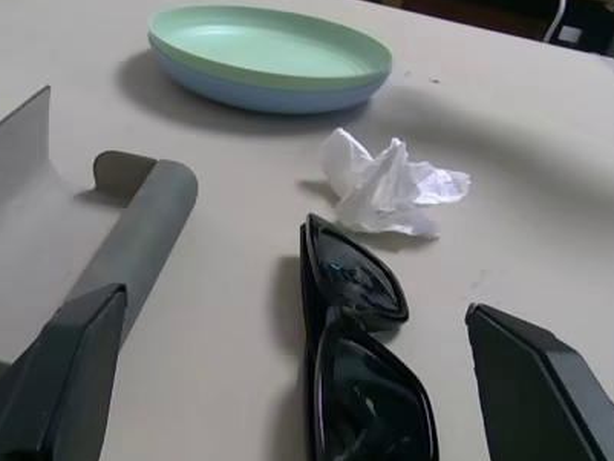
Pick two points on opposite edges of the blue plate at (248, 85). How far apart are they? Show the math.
True span ≈ 14.7 cm
Endpoints: (169, 76), (366, 100)
Apparent span = √((366 - 169)² + (100 - 76)²) = 198 px
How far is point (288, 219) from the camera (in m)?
0.339
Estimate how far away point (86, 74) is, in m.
0.452
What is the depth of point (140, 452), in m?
0.215
